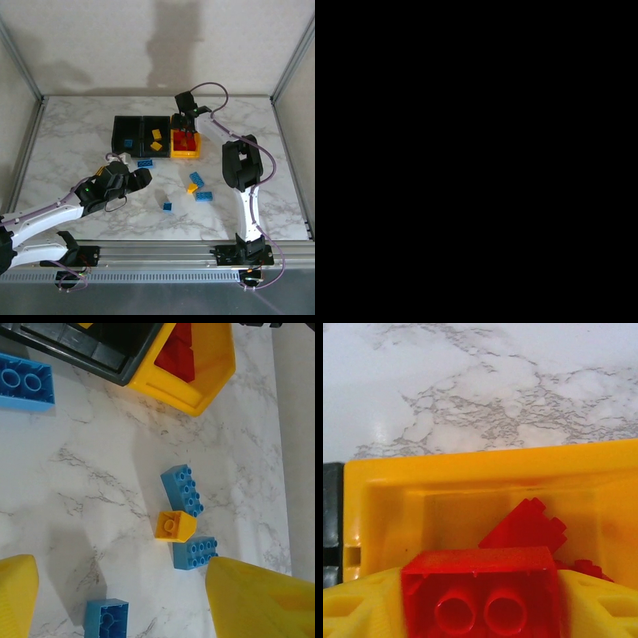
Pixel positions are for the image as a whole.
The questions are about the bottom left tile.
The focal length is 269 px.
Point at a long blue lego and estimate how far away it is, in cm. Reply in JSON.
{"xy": [4, 378], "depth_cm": 18.8}
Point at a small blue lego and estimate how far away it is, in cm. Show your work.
Position in the image: (106, 621)
Edge pixels: (83, 623), (127, 623)
Span in pixels = 127 - 83 = 44 px
Physical span ≈ 3.8 cm
Depth = focal length × physical span / span in pixels = 269 × 3.8 / 44 = 23.2 cm
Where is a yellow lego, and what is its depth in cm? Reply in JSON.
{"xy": [174, 526], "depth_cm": 28.9}
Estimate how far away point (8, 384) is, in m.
0.190
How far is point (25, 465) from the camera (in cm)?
21.0
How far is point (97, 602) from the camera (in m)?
0.227
